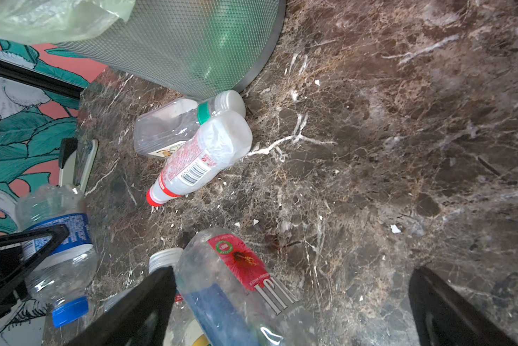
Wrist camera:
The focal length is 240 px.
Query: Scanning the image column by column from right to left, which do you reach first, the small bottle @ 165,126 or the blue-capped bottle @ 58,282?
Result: the small bottle
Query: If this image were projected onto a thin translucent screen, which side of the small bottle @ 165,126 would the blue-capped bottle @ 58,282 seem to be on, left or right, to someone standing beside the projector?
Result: left
